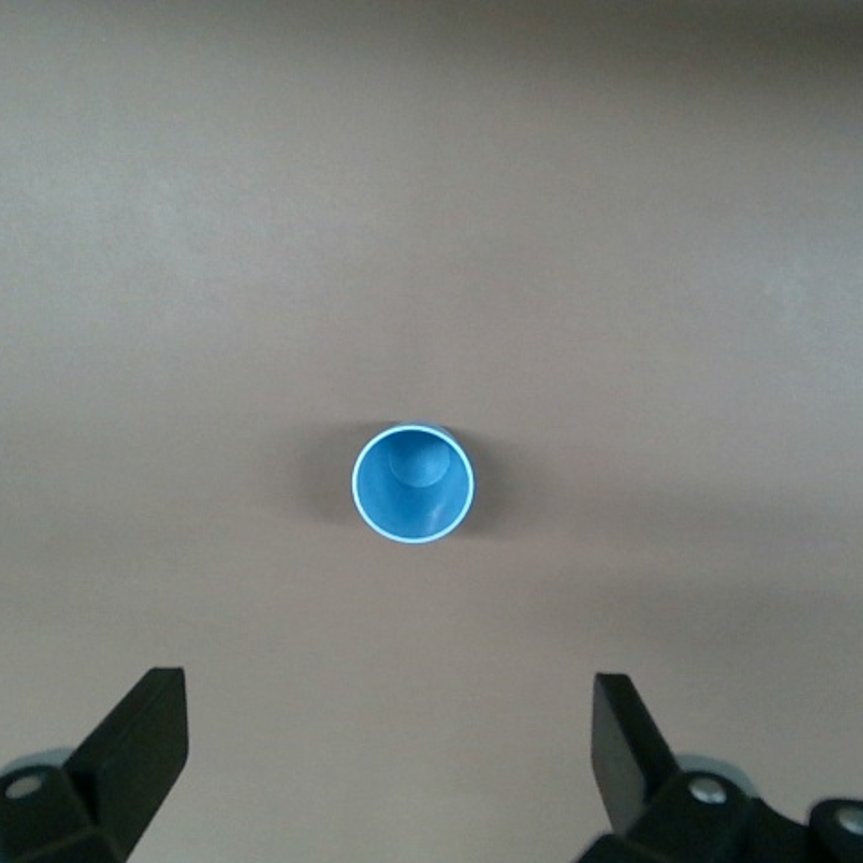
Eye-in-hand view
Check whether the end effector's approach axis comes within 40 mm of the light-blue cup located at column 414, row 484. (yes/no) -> Yes.
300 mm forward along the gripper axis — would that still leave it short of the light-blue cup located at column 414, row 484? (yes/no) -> Yes.
